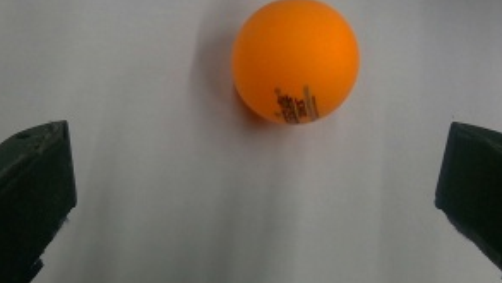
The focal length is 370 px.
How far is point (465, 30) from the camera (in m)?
0.173
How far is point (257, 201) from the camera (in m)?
0.131
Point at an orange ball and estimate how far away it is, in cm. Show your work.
Location: (293, 48)
Opposite edges: (232, 60), (358, 60)
Span in pixels = 358 - 232 = 126 px
True span ≈ 3.7 cm
Distance from the camera = focal length × true span / span in pixels = 370 × 3.7 / 126 = 10.9 cm
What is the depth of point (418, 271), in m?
0.142
